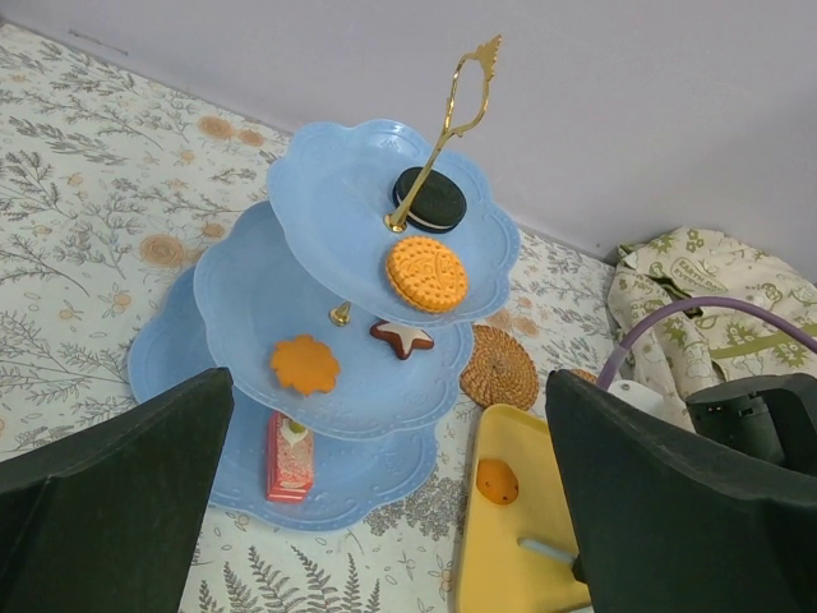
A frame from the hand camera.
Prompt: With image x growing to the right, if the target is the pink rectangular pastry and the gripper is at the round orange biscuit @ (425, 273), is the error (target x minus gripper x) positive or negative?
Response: negative

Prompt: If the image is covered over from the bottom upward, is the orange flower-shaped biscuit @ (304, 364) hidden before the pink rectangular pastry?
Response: no

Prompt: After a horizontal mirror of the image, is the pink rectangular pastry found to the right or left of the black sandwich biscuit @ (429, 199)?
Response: right

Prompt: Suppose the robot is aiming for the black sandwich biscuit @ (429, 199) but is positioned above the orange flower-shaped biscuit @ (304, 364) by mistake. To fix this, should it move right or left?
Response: right

